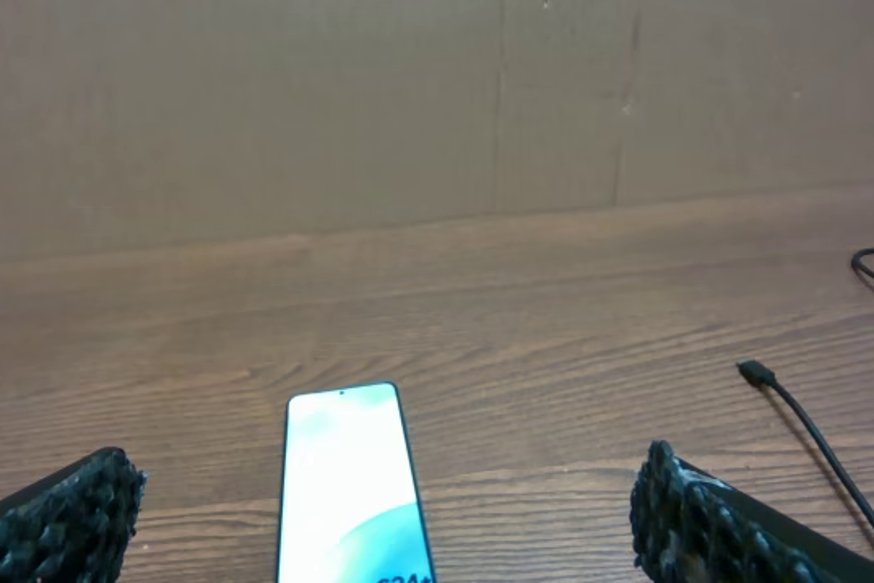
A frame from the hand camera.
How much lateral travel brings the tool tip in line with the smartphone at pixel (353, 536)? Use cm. I'd say 1.9 centimeters to the left.
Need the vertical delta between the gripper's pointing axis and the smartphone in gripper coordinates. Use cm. Jog 15.5 centimeters down.
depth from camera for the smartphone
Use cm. Close to 26.5 centimeters.
